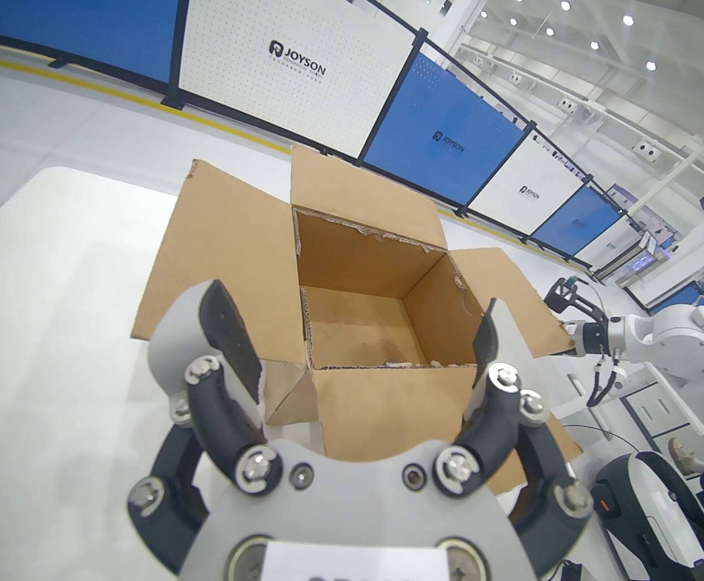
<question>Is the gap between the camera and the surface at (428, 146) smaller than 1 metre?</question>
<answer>no</answer>
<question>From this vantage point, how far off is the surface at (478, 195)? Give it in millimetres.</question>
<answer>2982</answer>
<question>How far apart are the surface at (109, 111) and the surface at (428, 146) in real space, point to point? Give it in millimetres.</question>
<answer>2375</answer>
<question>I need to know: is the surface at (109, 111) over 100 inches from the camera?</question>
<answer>no</answer>
